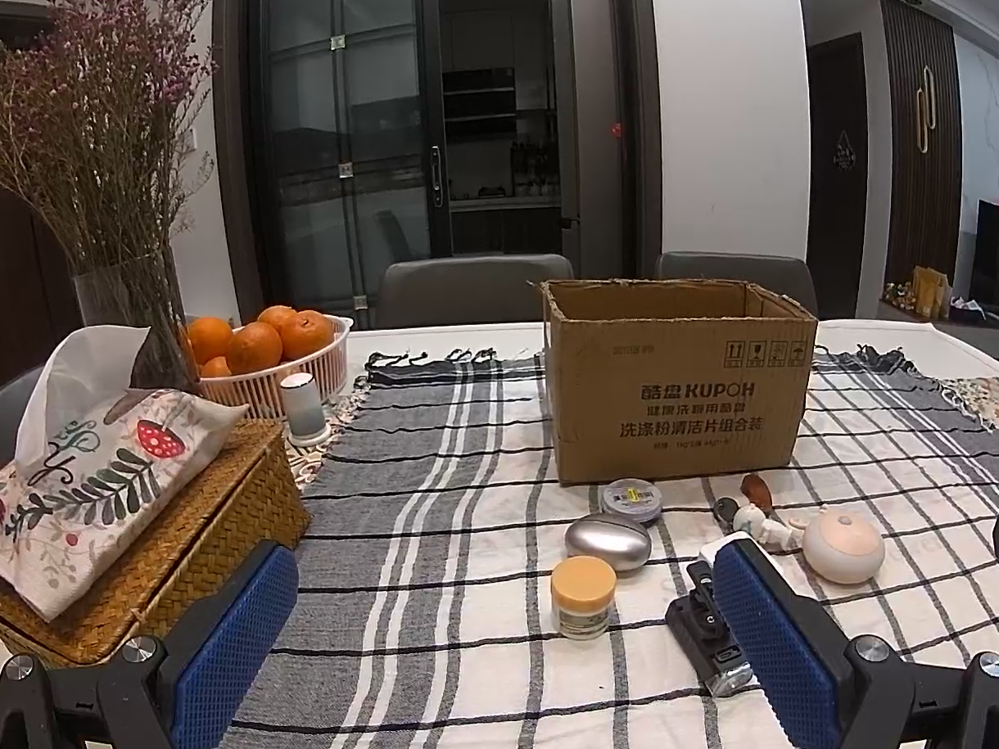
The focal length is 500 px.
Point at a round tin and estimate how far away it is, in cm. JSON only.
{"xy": [631, 499], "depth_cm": 38.7}
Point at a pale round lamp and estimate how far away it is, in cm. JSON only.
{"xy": [843, 548], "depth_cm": 29.1}
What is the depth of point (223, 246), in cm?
162.4
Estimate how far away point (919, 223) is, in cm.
211.8
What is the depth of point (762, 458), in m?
0.424
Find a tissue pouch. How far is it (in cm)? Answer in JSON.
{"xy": [126, 524], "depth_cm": 22.3}
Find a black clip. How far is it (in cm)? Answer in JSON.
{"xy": [707, 634], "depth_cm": 25.5}
